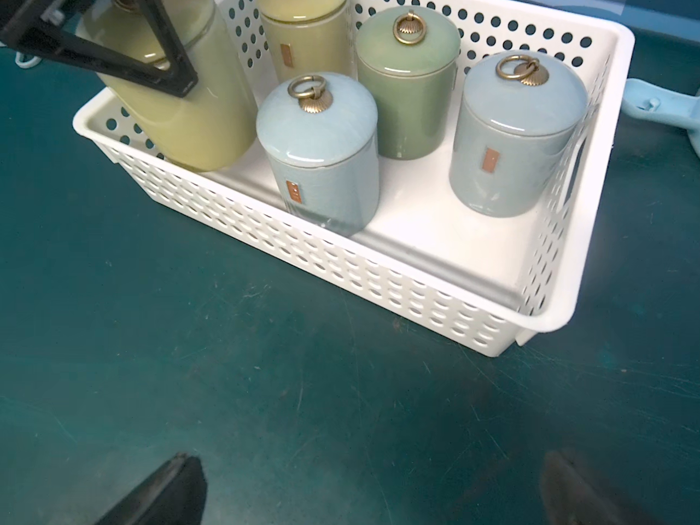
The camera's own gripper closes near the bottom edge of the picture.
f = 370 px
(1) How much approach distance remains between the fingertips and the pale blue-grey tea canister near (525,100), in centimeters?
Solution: About 20.2 cm, forward only.
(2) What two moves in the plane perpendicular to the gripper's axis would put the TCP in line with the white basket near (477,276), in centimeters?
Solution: To center the white basket near (477,276) on the tool axis, the gripper moves 8.1 cm to the right and 4.2 cm down.
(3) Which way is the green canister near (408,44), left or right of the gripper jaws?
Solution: Hmm, right.
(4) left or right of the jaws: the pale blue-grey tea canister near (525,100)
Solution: Right.
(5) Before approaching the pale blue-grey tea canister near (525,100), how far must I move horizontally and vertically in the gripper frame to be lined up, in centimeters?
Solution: Move the gripper 9.8 cm to the right and 7.4 cm up.
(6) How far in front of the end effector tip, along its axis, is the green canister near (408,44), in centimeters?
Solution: 25.1 cm forward.
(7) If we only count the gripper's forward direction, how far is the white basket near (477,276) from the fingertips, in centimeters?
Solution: About 19.6 cm, forward only.
